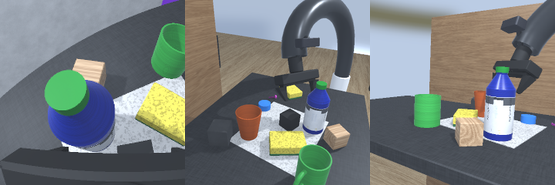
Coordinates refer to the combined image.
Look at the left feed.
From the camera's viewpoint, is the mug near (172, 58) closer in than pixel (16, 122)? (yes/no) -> Yes
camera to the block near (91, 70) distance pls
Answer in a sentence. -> It's about 9.7in away.
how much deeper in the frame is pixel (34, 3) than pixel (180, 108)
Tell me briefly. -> Around 8.5in, I think.
